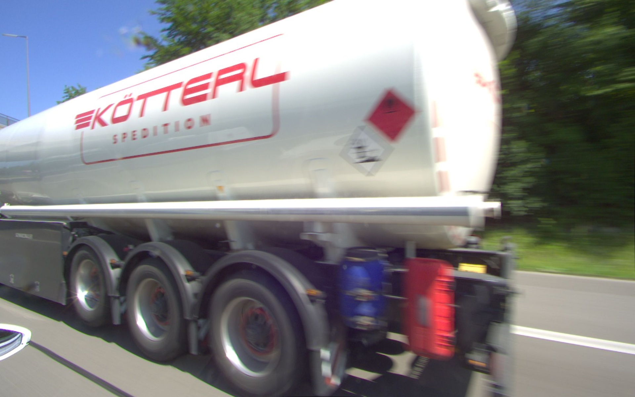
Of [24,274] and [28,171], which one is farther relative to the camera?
[28,171]

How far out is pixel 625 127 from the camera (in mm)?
9734

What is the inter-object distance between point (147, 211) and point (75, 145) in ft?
5.93

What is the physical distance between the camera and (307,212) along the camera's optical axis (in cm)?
262

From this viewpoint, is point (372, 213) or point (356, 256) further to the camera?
point (356, 256)

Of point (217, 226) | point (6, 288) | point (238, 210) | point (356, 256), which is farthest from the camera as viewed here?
point (6, 288)

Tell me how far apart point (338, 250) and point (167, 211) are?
1.69 meters

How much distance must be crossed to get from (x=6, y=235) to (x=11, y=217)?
180 centimetres

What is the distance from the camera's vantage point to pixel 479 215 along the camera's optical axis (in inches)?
81.5

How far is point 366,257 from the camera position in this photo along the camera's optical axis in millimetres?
4013

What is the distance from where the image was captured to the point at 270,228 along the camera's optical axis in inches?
115

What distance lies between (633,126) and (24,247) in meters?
14.7

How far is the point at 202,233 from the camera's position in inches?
128

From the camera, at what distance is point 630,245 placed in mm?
8957

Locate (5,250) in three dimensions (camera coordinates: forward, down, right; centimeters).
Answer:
(561, 76, -540)

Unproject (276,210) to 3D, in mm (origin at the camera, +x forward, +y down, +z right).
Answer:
(2354, 42, -301)

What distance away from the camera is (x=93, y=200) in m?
4.17

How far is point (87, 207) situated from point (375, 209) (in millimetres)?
3793

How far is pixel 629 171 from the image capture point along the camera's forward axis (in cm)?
957

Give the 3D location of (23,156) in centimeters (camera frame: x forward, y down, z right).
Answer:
(527, -74, -477)

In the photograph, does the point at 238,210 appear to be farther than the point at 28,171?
No

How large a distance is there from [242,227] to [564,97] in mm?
2559

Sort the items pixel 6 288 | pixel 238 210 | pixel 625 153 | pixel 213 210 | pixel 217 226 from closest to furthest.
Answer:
pixel 238 210 → pixel 213 210 → pixel 217 226 → pixel 6 288 → pixel 625 153
